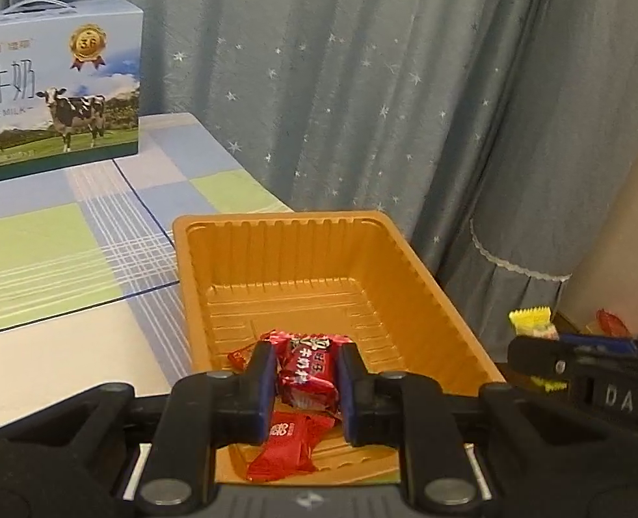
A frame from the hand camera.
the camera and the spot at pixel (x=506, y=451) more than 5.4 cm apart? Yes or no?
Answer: yes
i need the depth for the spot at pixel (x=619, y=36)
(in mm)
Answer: Approximately 900 mm.
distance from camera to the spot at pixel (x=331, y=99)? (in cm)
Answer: The spot at pixel (x=331, y=99) sits about 112 cm away.
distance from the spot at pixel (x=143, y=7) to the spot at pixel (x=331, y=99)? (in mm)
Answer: Roughly 536 mm in a straight line.
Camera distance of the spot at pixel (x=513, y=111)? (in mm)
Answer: Estimated at 1238 mm.
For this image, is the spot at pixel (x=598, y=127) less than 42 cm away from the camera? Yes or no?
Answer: no
